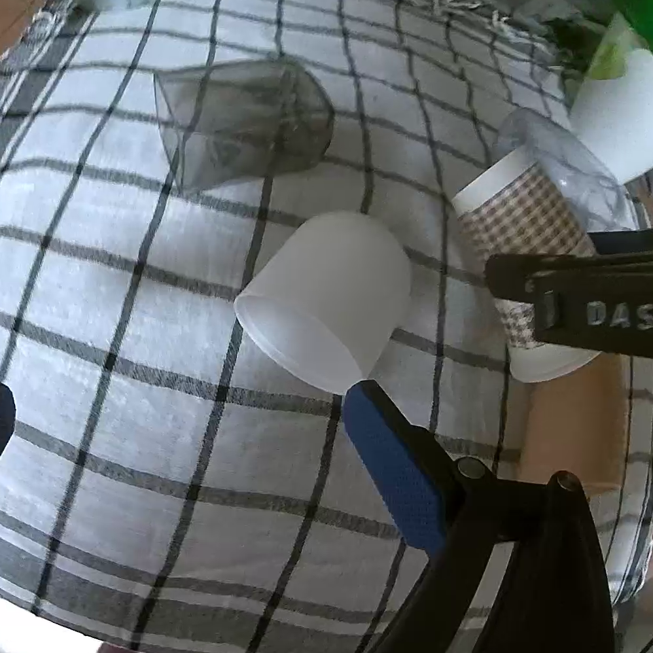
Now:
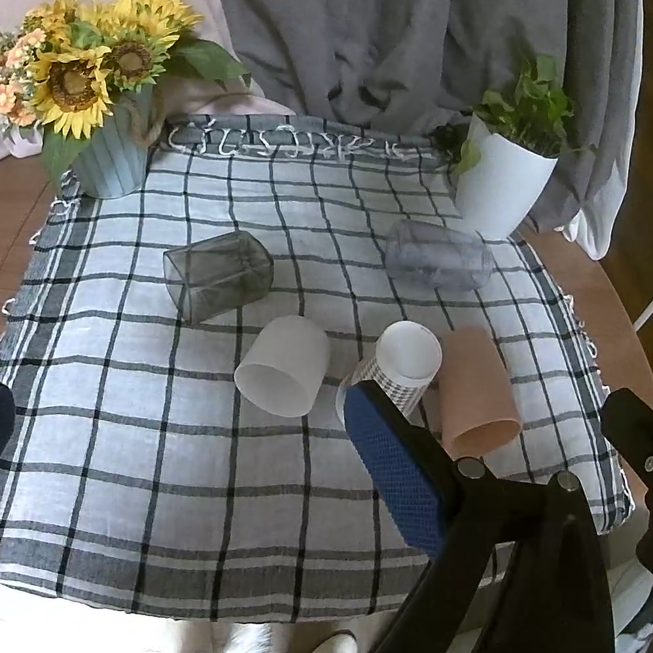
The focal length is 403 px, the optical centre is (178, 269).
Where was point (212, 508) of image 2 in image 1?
[159, 508]
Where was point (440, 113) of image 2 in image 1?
[560, 4]
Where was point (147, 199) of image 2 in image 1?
[160, 13]
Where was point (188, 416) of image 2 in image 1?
[152, 350]
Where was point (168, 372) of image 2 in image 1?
[134, 269]
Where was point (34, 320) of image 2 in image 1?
out of view
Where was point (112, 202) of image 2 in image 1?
[112, 15]
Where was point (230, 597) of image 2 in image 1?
[160, 634]
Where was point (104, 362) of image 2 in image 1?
[42, 241]
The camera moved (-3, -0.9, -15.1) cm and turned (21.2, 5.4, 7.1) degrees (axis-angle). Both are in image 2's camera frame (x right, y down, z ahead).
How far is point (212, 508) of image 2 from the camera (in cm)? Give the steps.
Same point in image 1: (159, 508)
Lens distortion: too large to triangulate
Depth ≈ 26.7 cm
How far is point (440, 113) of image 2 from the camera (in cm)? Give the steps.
Same point in image 1: (560, 4)
Lens distortion: too large to triangulate
Depth ≈ 53.9 cm
